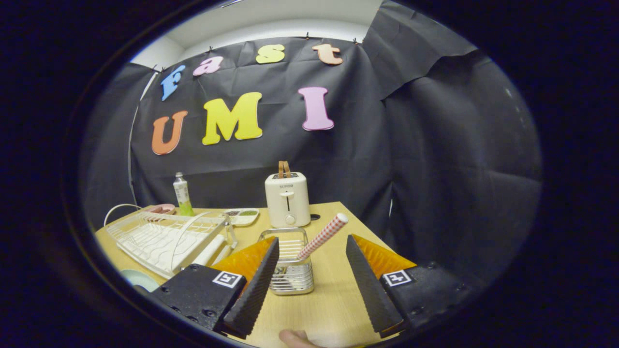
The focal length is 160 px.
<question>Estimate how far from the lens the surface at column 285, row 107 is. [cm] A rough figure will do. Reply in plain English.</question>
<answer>From the lens, the surface at column 285, row 107 is about 75 cm away.</answer>
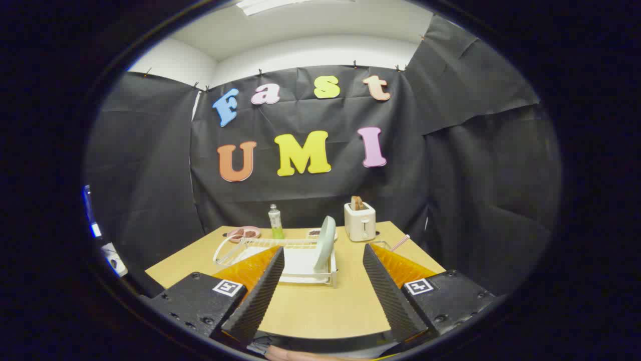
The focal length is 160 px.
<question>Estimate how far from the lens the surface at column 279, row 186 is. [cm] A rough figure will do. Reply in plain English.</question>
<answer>From the lens, the surface at column 279, row 186 is about 103 cm away.</answer>
